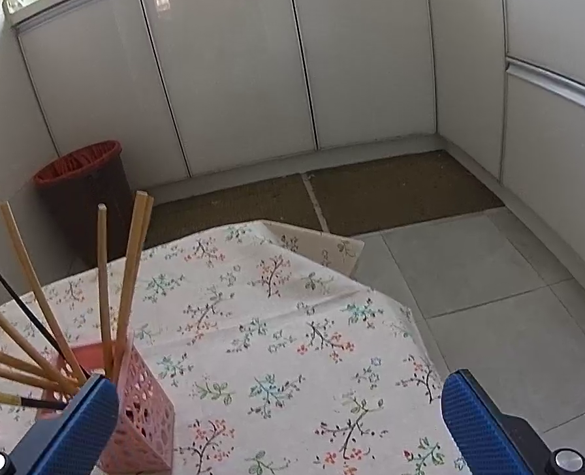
1. How far off is the spot at pixel (61, 252) from whoever took this picture?
The spot at pixel (61, 252) sits about 104.2 centimetres away.
2. distance camera the spot at pixel (488, 437)
Roughly 7.8 centimetres from the viewpoint.
3. depth of the spot at pixel (172, 180)
122.3 centimetres or so.
